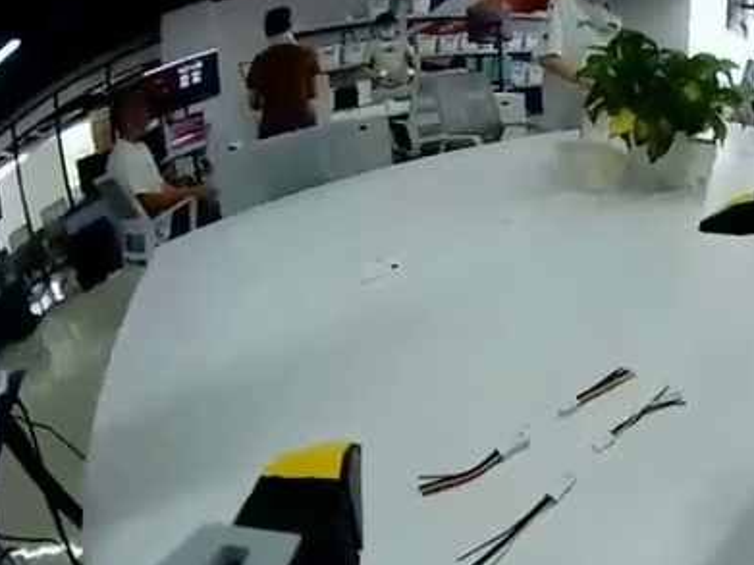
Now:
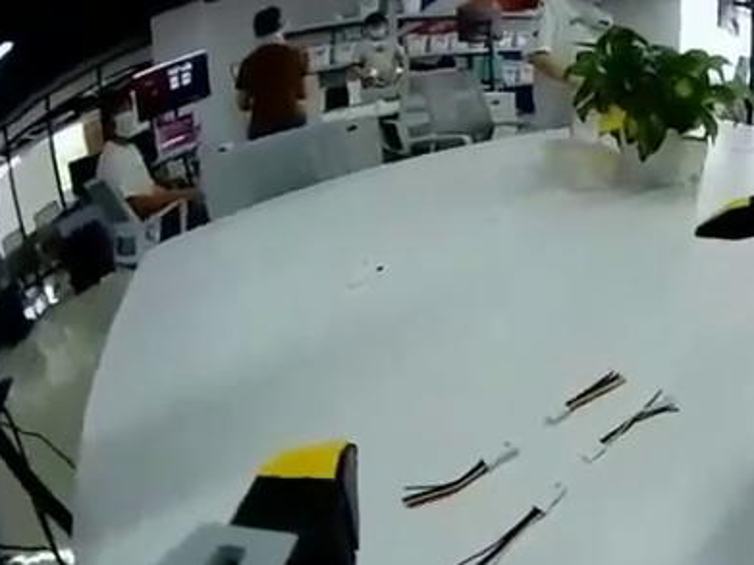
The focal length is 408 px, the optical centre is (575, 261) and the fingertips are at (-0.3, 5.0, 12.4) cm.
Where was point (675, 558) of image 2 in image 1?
[682, 547]
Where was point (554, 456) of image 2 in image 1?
[566, 446]
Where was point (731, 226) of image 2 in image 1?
[736, 222]
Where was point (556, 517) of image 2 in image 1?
[567, 506]
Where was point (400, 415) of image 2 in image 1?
[412, 409]
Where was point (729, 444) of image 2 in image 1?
[737, 441]
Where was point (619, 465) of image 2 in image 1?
[629, 456]
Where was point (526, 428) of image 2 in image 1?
[538, 419]
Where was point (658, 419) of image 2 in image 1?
[666, 412]
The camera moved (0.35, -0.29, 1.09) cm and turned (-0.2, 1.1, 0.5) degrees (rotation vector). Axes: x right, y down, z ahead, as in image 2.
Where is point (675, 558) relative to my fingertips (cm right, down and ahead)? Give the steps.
In image 1: (682, 547)
Lens distortion: too large to triangulate
Depth by eye ≈ 19.9 cm
Right of the camera ≈ 6.3 cm
Down from the camera ≈ 18.5 cm
Offset = (right, down, depth) − fingertips = (6.3, 18.5, 19.9) − (-0.3, 5.0, 12.4) = (6.6, 13.5, 7.5) cm
Between the fingers? no
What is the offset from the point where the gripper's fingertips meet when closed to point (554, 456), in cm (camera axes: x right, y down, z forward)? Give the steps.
In image 1: (566, 446)
Lens distortion: too large to triangulate
Depth by eye ≈ 27.6 cm
Right of the camera ≈ -1.5 cm
Down from the camera ≈ 14.3 cm
Offset = (right, down, depth) − fingertips = (-1.5, 14.3, 27.6) − (-0.3, 5.0, 12.4) = (-1.2, 9.3, 15.2) cm
Between the fingers? no
